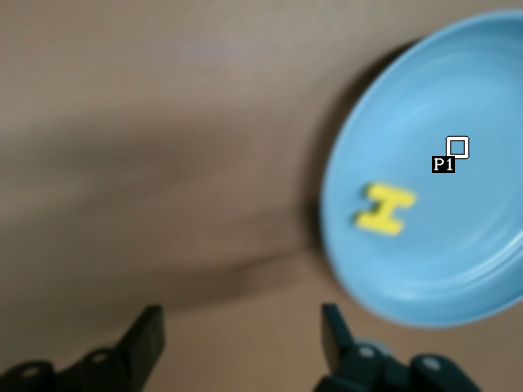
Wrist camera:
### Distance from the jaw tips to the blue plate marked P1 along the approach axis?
About 1.9 inches

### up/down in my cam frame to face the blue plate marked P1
Up

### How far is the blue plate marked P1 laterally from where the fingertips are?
5.4 inches right

